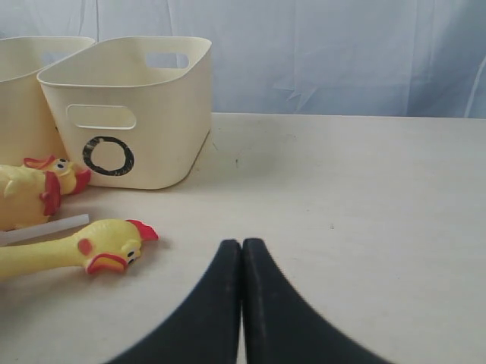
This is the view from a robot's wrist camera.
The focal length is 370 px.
Prompt: How far from the tips of my gripper is the rubber chicken at (107, 244)?
Response: ~26.4 centimeters.

